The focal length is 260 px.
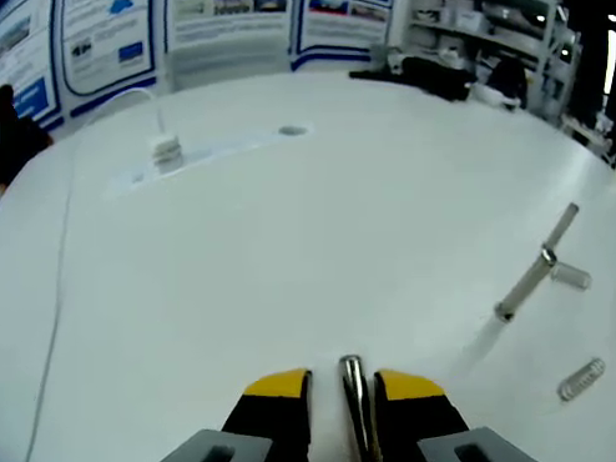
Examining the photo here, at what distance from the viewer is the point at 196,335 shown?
0.135m

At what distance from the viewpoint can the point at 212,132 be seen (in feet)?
1.184

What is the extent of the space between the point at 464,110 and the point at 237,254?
28.70 inches

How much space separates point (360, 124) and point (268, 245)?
0.958ft

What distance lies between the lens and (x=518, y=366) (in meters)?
0.109

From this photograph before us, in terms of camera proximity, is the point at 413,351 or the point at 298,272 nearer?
the point at 413,351

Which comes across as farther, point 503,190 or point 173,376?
point 503,190

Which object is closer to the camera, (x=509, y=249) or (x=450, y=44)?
(x=509, y=249)

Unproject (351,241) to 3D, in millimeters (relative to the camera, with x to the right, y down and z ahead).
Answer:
(31, 8, 192)

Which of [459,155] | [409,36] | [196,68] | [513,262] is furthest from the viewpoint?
[409,36]

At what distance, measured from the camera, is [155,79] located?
54.94 inches

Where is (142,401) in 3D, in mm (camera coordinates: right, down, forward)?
(-94, 89, 101)

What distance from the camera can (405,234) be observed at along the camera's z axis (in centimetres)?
19.9

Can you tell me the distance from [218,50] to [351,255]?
2.760ft

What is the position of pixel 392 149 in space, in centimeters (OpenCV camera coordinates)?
(10.8, -10.9, 32.3)

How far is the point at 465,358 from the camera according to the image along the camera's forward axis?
0.391 feet

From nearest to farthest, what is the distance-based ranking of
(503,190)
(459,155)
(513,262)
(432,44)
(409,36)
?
(513,262), (503,190), (459,155), (409,36), (432,44)

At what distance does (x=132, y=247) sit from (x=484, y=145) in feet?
1.752

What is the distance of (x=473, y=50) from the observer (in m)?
2.351

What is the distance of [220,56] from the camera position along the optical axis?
690 millimetres

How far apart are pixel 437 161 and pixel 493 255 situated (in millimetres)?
167

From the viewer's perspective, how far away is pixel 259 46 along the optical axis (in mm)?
731

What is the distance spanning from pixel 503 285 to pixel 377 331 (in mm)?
111
